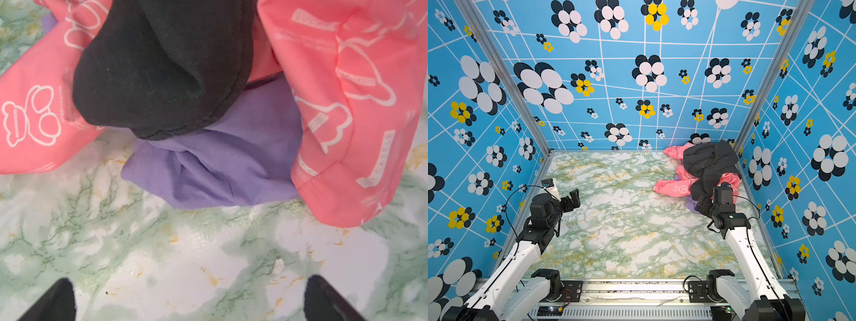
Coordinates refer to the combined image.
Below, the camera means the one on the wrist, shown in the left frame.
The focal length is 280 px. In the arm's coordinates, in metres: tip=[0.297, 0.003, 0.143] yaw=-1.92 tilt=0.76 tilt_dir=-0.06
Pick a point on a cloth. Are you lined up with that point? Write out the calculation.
Cloth: at (217, 164)
Spot straight below the gripper: (229, 242)
Gap right in the picture ≈ -0.005 m
Gap up in the picture ≈ 0.056 m
Picture right, in the arm's axes = (cos(yaw), sin(yaw)) = (cos(-1.92), sin(-1.92)) = (-0.342, -0.940)
Picture up, in the arm's axes = (-sin(yaw), cos(yaw)) = (0.940, -0.342)
Move = gap right × picture right + gap up × picture up = -0.005 × (-0.342, -0.940) + 0.056 × (0.940, -0.342) = (0.054, -0.014) m
Target = tip + move = (0.297, 0.003) + (0.054, -0.014) = (0.351, -0.011) m
Distance to move = √(0.054² + (-0.014)²) = 0.056 m
Lined up (within 0.02 m)? 0.056 ≥ 0.02, so no
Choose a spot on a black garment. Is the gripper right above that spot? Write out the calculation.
Black garment: at (168, 14)
Spot straight below the gripper: (229, 242)
Gap right in the picture ≈ -0.016 m
Gap up in the picture ≈ 0.121 m
Picture right, in the arm's axes = (cos(yaw), sin(yaw)) = (cos(-1.92), sin(-1.92)) = (-0.342, -0.940)
Picture up, in the arm's axes = (-sin(yaw), cos(yaw)) = (0.940, -0.342)
Move = gap right × picture right + gap up × picture up = -0.016 × (-0.342, -0.940) + 0.121 × (0.940, -0.342) = (0.119, -0.026) m
Target = tip + move = (0.297, 0.003) + (0.119, -0.026) = (0.416, -0.023) m
Distance to move = √(0.119² + (-0.026)²) = 0.122 m
Lined up (within 0.02 m)? 0.122 ≥ 0.02, so no
